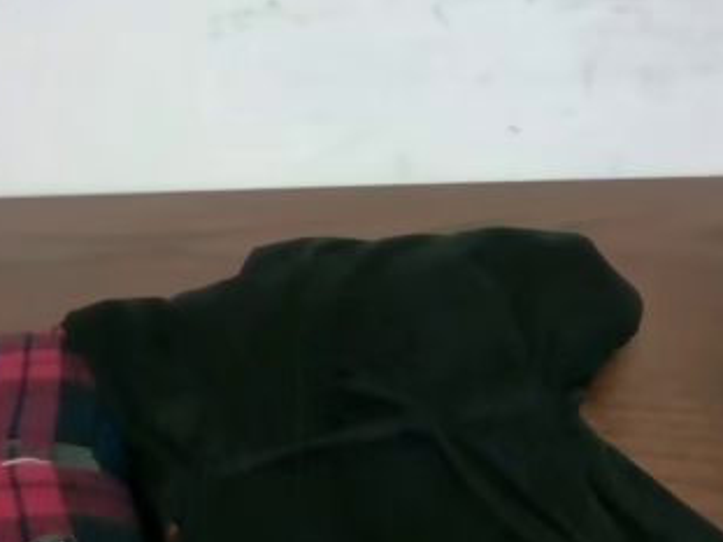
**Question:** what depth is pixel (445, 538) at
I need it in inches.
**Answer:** 9.7 inches

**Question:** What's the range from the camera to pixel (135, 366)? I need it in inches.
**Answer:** 13.6 inches

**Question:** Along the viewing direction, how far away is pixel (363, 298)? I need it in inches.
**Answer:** 14.6 inches

